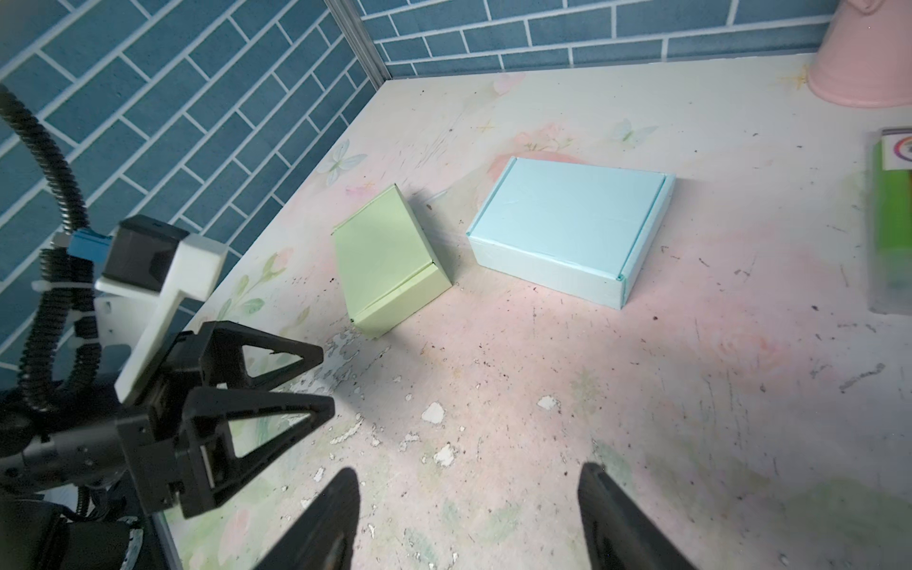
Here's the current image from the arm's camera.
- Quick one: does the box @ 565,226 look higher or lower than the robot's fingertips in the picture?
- Higher
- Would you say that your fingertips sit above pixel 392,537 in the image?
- Yes
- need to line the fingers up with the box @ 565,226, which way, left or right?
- Right
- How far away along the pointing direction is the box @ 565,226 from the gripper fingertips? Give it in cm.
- Approximately 21.2 cm
